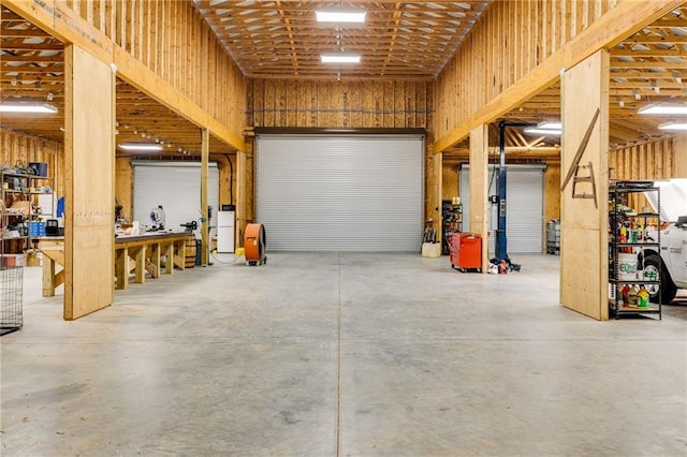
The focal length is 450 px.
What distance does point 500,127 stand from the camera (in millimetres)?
11555

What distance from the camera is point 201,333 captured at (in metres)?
5.05

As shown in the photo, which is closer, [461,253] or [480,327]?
[480,327]

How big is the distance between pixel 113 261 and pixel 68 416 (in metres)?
4.37

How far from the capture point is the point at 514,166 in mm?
18047

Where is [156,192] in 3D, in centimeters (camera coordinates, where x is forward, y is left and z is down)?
(1844, 768, -147)

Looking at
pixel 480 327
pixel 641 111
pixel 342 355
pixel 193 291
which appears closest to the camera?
pixel 342 355

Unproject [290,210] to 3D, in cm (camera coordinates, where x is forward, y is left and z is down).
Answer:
(1698, 201, -67)

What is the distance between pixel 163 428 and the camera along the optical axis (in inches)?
106

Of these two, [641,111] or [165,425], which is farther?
[641,111]

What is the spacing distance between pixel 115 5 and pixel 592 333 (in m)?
8.16

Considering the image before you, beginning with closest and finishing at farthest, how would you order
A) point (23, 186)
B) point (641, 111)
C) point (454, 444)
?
point (454, 444) < point (641, 111) < point (23, 186)

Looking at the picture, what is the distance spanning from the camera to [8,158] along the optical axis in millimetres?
14352

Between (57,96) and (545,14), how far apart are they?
10934 millimetres

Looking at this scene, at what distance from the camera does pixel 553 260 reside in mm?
15227

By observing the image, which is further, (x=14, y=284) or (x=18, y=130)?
(x=18, y=130)

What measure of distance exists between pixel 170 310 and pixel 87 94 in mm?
3130

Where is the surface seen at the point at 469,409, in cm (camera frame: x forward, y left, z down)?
(299, -84, 120)

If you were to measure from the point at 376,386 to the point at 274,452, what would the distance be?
1157 mm

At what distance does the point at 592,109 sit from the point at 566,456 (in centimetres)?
508

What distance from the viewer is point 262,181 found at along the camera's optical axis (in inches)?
668

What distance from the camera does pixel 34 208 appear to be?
45.7 ft

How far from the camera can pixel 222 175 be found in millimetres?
18547
